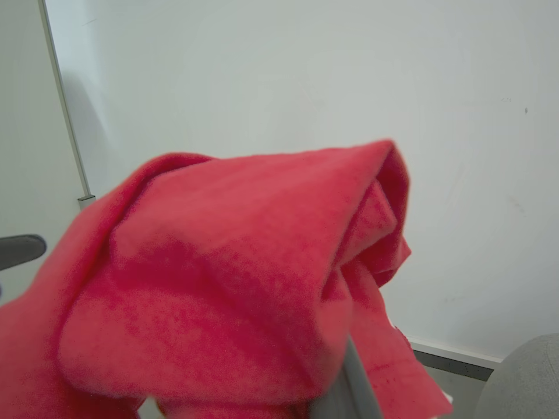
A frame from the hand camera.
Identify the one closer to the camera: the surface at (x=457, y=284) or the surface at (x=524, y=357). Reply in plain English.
The surface at (x=524, y=357) is closer to the camera.

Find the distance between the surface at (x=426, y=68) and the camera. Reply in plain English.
About 49.3 cm.

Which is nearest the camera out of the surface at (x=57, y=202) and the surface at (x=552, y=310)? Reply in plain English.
Going with the surface at (x=552, y=310).

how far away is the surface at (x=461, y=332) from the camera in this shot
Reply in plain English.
Approximately 59.7 cm.

